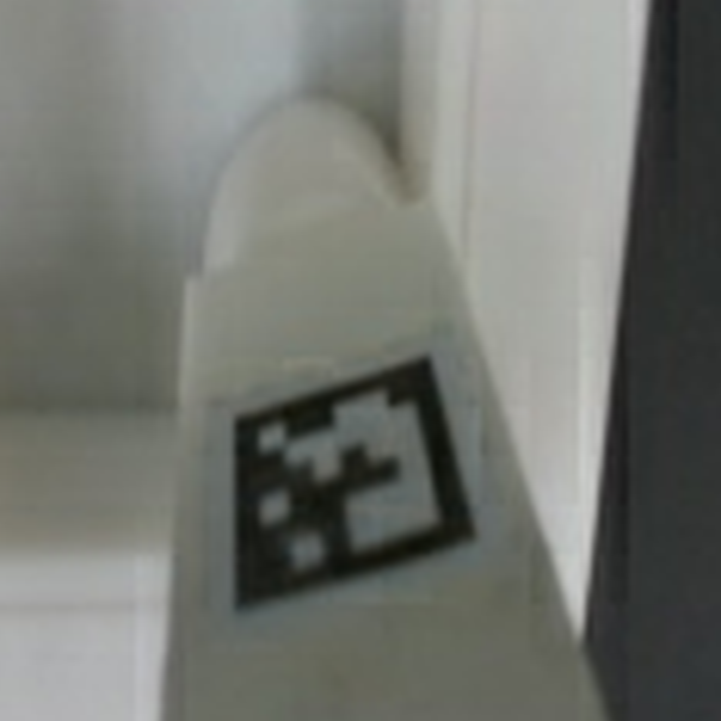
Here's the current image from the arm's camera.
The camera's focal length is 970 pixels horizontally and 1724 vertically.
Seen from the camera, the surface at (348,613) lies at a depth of 3.0 in.
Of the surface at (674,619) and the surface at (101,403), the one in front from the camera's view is the surface at (101,403).
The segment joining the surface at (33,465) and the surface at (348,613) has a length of 3.1 in.
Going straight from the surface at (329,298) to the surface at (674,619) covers 3.8 in.
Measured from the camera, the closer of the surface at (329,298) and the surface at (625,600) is the surface at (329,298).
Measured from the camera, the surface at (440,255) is 4.3 in away.
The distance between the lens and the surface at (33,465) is 5.5 in.
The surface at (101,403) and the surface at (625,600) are 3.6 in apart.
